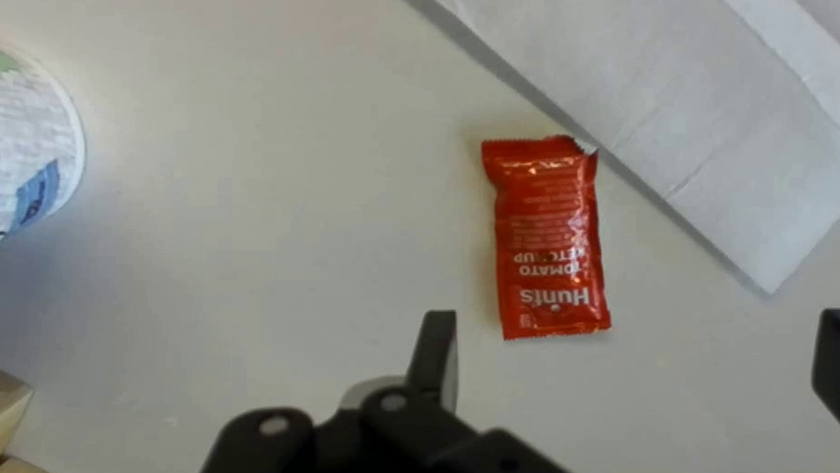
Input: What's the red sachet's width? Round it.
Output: 3cm.
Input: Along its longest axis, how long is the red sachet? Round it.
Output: 7cm.
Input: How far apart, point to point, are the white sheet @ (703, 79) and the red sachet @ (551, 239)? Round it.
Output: 7cm.
